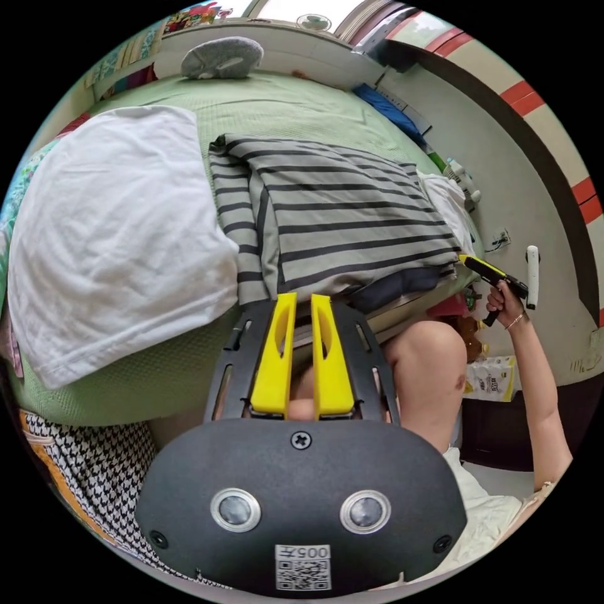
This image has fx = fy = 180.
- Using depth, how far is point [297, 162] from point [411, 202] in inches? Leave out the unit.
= 12.6
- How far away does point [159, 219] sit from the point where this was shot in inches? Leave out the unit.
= 5.1
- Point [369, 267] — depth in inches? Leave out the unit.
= 11.4
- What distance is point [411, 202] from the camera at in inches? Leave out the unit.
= 14.8
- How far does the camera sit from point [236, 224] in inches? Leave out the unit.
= 9.0
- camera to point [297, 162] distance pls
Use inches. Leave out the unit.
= 10.3
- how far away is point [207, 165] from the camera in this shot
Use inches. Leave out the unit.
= 9.0
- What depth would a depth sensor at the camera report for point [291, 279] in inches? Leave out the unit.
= 9.2
